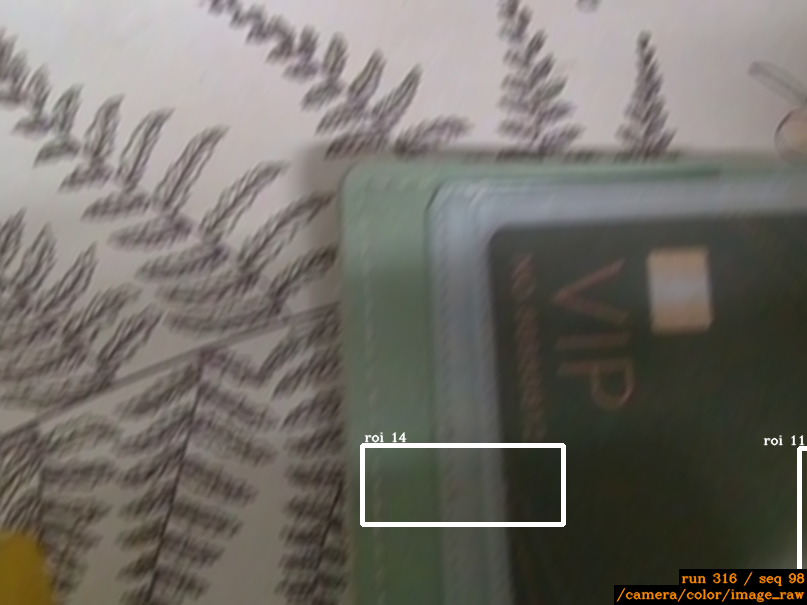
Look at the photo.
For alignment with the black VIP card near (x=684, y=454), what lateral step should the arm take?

Around 0.030 m to the right.

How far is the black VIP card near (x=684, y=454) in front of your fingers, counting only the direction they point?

The black VIP card near (x=684, y=454) is 0.023 m ahead.

